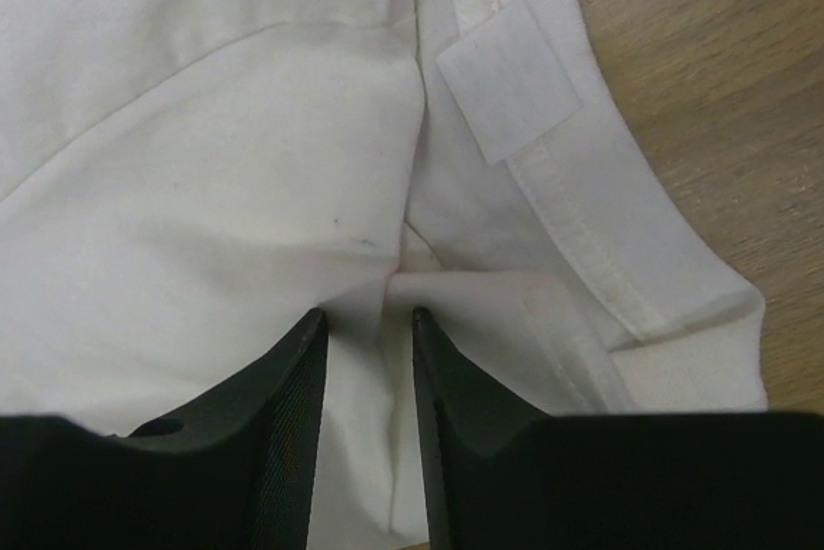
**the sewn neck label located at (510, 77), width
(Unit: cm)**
2.6

